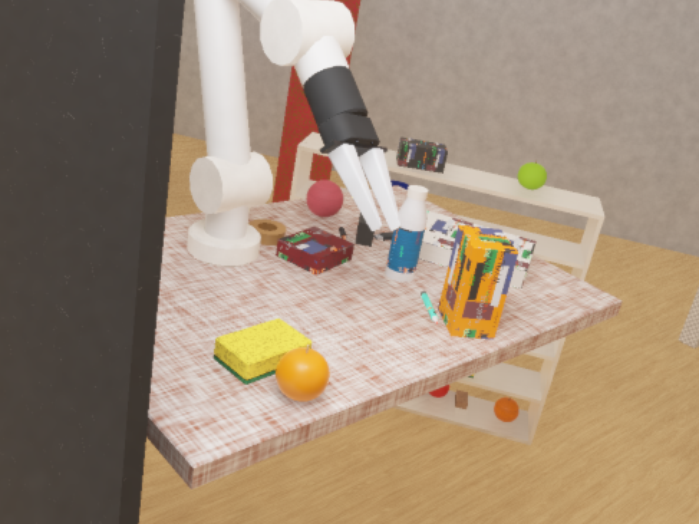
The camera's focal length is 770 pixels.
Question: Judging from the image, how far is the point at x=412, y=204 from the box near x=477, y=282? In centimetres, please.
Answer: 18.0

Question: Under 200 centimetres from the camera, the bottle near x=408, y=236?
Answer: Yes.

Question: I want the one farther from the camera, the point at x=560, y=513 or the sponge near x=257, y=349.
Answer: point at x=560, y=513

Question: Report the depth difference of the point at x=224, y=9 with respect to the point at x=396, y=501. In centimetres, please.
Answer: -102.1

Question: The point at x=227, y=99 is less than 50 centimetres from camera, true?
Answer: No.

